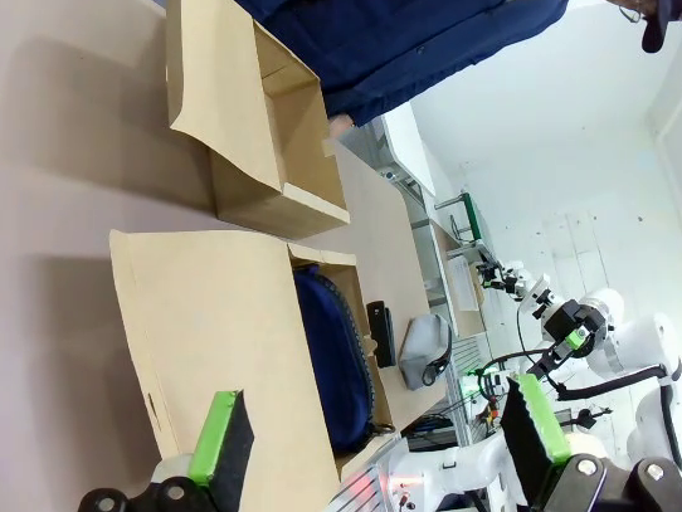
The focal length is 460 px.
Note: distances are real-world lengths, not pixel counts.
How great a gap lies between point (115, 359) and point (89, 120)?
208mm

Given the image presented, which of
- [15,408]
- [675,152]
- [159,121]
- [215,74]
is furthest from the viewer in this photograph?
[675,152]

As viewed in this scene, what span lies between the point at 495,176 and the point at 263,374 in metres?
3.883

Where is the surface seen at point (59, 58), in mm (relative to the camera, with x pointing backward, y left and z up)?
(-326, 250, 178)

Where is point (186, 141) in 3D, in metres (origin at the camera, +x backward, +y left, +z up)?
(-0.473, 0.169, 0.127)

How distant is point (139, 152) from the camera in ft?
1.323

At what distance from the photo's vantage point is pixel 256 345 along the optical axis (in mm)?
356

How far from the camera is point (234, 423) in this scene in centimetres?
12.2

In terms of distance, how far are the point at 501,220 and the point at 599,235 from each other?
0.874 meters

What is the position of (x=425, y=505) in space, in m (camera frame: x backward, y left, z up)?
(-1.029, -0.214, -0.633)

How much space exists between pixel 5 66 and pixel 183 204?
22.9 cm

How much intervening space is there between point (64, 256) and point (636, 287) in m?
3.914

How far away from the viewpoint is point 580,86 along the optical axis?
299.5 cm

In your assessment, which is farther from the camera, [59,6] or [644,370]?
[644,370]

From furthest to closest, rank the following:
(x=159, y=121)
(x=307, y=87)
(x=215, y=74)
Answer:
(x=307, y=87) → (x=159, y=121) → (x=215, y=74)

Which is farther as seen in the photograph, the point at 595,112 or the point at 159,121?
the point at 595,112

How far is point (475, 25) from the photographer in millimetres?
749

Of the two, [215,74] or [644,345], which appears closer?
[215,74]

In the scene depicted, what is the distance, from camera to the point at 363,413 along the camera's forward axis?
499mm

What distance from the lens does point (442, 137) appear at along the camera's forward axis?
11.760 ft

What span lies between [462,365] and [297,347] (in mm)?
2428

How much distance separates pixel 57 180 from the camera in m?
0.310

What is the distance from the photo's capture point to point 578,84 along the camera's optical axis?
298.0cm
